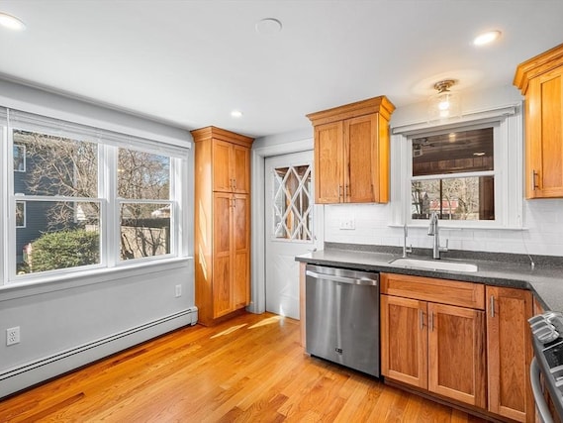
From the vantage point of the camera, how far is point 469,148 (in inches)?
105

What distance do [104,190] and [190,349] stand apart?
173 centimetres

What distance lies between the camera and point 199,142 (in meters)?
3.54

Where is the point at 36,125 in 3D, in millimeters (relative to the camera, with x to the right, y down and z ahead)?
(-1911, -670, 2267)

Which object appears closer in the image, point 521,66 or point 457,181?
point 521,66

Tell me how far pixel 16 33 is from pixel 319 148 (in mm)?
2325

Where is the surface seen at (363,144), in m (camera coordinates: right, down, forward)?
(0.73, -0.61, 2.75)

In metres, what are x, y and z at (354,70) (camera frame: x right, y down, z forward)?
(0.51, -0.98, 2.13)

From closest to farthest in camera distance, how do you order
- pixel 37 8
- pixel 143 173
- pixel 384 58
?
pixel 37 8 → pixel 384 58 → pixel 143 173

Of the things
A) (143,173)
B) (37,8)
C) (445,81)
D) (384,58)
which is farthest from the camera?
(143,173)

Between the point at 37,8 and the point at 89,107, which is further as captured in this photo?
the point at 89,107

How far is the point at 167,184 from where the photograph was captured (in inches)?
135

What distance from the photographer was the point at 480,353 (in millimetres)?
1980

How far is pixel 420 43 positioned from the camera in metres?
1.80

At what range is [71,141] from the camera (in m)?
2.57

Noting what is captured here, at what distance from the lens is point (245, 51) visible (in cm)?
184

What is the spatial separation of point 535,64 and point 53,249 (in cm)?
378

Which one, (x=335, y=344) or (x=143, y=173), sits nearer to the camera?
(x=335, y=344)

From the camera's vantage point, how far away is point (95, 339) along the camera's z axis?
2.62 metres

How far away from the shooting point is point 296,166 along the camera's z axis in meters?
3.76

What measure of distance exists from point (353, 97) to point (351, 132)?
12.3 inches

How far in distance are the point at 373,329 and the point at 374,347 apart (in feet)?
0.45

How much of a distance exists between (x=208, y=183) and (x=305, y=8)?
2302 mm
